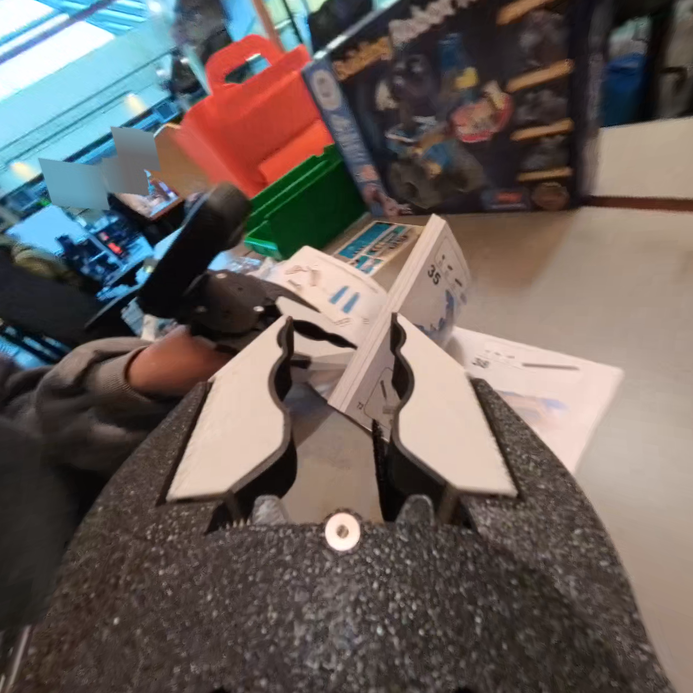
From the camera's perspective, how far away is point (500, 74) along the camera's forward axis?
0.260 meters

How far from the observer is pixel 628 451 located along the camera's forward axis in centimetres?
15.9

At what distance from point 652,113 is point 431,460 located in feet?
7.271

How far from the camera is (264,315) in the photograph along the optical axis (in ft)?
0.847

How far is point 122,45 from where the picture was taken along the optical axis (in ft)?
15.119

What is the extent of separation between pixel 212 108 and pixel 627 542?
2.631 feet

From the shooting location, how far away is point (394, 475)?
7.6 centimetres

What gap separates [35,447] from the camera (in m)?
0.283

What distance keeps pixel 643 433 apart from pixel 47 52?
753.0 centimetres

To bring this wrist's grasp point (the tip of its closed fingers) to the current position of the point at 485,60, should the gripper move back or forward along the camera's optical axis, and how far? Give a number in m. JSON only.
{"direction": "forward", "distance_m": 0.107}

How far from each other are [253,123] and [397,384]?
0.707 metres

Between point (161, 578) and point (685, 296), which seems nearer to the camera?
point (161, 578)

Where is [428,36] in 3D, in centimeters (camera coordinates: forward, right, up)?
(27.1, 7.7, 28.9)

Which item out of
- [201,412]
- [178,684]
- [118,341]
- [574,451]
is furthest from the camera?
[118,341]

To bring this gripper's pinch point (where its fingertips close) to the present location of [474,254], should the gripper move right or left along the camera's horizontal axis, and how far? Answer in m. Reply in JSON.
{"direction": "right", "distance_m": 0.148}

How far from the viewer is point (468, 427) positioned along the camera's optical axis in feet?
0.249

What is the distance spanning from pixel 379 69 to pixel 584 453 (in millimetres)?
414

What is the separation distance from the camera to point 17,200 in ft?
14.599

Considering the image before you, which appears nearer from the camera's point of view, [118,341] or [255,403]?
[255,403]

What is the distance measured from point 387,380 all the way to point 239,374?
4.22 inches

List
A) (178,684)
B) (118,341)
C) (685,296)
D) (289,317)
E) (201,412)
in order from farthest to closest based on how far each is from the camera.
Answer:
(118,341), (685,296), (289,317), (201,412), (178,684)

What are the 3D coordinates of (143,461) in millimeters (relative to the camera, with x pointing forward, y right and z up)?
(68, -47, -27)

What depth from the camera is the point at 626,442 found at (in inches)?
6.37

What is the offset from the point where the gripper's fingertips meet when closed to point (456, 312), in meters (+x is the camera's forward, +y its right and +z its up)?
(0.068, 0.084, 0.010)

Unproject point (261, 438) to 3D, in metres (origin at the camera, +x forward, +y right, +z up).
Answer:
(0.073, -0.021, -0.023)

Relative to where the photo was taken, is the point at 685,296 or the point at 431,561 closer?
the point at 431,561

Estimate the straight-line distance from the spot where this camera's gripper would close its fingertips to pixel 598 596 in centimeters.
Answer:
12.6
